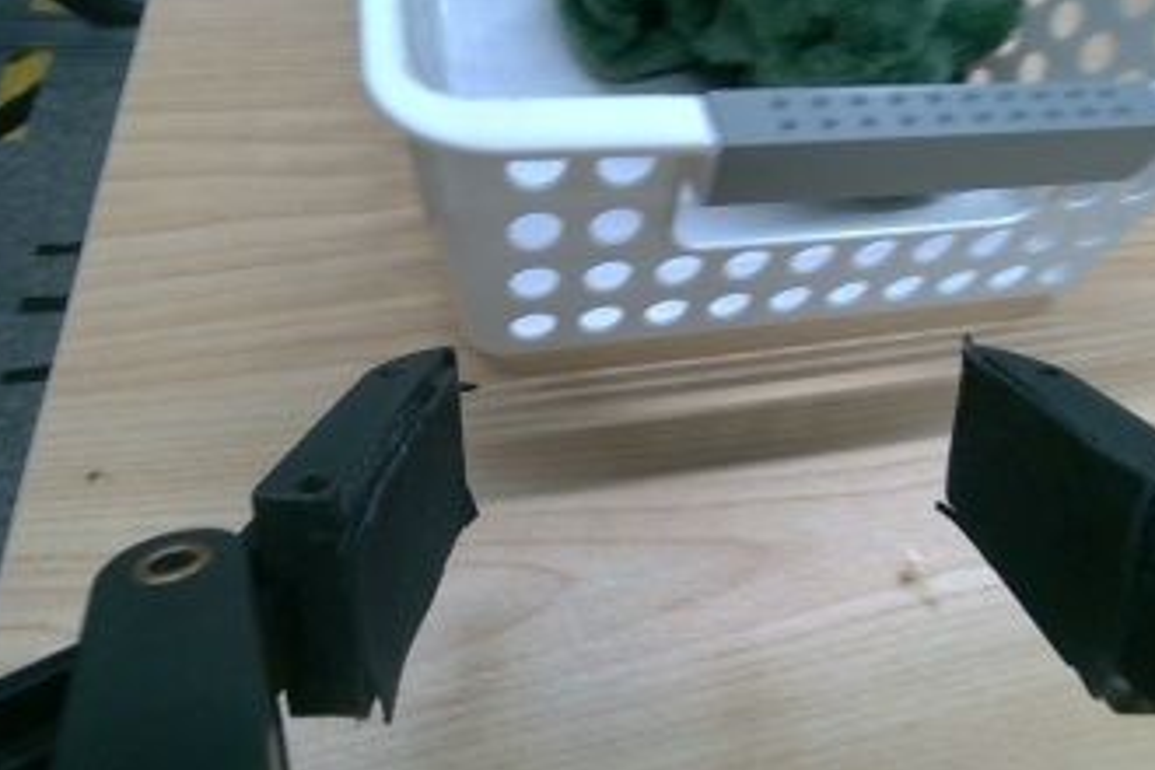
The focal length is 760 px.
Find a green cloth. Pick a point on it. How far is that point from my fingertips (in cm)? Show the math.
Where the fingertips would meet: at (695, 404), depth ≈ 11.4 cm
Green cloth: at (782, 5), depth ≈ 16.7 cm
Ahead = object depth - fingertip depth = 16.7 - 11.4 = 5.3 cm
Right of the fingertips ≈ 2.4 cm
Down from the fingertips ≈ -8.5 cm
Total distance = √(ahead² + right² + down²) = √(5.3² + 2.4² + (-8.5)²) = 10.3 cm
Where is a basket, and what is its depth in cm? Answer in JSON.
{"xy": [589, 250], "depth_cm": 13.5}
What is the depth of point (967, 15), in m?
0.185
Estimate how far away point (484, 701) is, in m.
0.134
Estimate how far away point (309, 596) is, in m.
0.068
